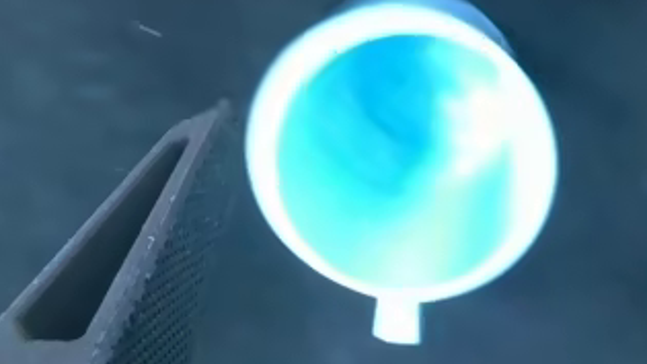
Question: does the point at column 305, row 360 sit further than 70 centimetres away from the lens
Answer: No.

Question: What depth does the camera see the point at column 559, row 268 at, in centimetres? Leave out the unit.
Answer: 28.2

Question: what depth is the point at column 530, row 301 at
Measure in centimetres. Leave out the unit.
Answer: 29.0

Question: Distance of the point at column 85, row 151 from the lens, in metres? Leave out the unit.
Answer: 0.298

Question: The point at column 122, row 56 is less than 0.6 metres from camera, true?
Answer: Yes.

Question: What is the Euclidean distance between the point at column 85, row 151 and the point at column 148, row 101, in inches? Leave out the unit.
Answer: 1.5

